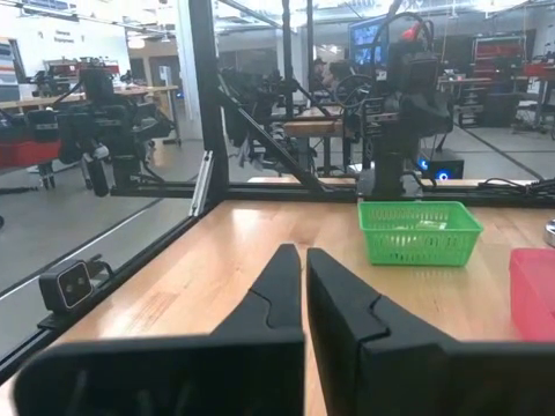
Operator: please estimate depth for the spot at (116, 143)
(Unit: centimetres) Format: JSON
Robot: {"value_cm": 77.8}
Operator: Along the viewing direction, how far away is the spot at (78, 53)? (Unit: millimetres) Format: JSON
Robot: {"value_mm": 3743}
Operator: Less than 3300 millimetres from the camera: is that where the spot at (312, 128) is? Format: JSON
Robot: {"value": true}
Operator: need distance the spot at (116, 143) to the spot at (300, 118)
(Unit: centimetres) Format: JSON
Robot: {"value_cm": 147.1}
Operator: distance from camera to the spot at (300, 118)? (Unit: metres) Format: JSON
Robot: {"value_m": 2.121}
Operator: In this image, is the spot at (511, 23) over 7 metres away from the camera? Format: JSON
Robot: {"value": false}
